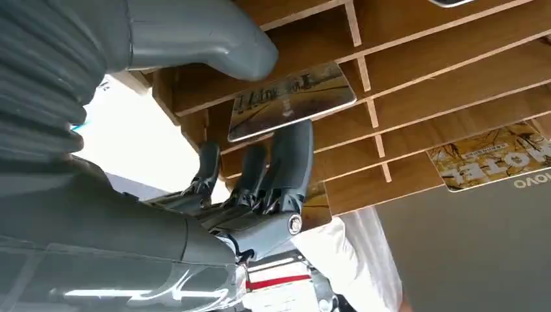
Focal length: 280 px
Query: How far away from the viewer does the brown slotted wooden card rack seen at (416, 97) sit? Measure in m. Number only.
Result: 0.159
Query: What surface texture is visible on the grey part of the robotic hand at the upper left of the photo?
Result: The grey part has a series of raised, curved ridges.
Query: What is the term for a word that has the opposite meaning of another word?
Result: Such a word is called an antonym.
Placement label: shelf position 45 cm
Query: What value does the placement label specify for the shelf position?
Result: 45 cm
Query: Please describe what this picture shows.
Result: The picture shows a grey and black robotic hand reaching towards a brown wooden rack with compartments, some of which hold flat printed cards or plates.
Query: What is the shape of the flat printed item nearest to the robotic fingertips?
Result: Rectangular with rounded corners
